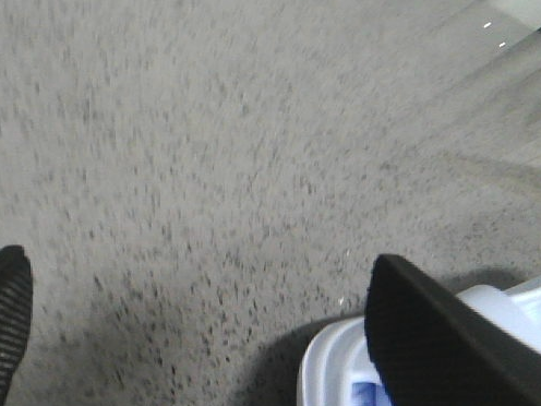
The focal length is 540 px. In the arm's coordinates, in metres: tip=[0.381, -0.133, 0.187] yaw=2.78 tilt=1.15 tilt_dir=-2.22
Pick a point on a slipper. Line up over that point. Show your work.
Slipper: pixel (341, 385)
Spot straight below the gripper: (72, 371)
Error right in the image ≈ 0.080 m
Error up in the image ≈ 0.003 m
Image right, in the arm's axes = (cos(yaw), sin(yaw)) = (cos(2.78), sin(2.78)) = (-0.935, 0.354)
Image up, in the arm's axes = (-sin(yaw), cos(yaw)) = (-0.354, -0.935)
Move = error right × image right + error up × image up = 0.080 × (-0.935, 0.354) + 0.003 × (-0.354, -0.935) = (-0.076, 0.026) m
New position = tip + move = (0.381, -0.133) + (-0.076, 0.026) = (0.305, -0.107) m
Length of the move = √((-0.076)² + 0.026²) = 0.080 m
Lined up before the move (within 0.02 m)? 0.080 ≥ 0.02, so no
